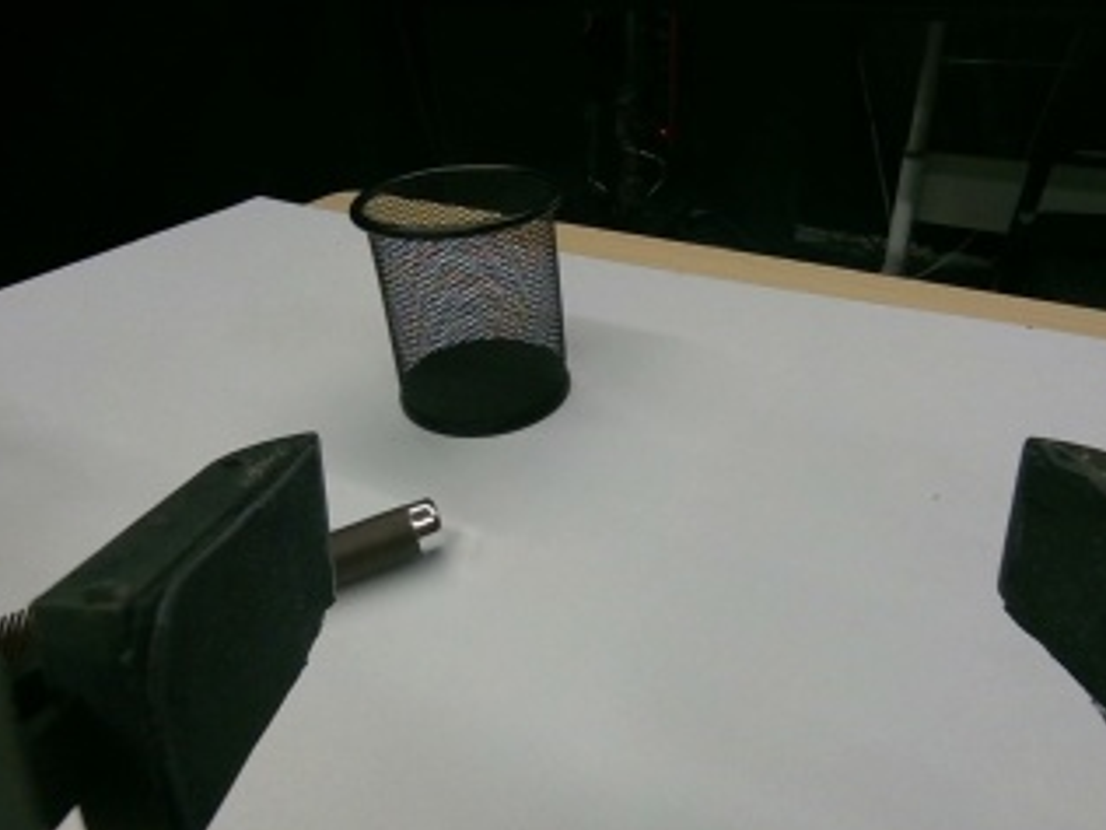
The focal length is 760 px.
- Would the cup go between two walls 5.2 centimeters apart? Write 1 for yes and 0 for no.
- 0
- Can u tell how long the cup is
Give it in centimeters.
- 12.5 centimeters
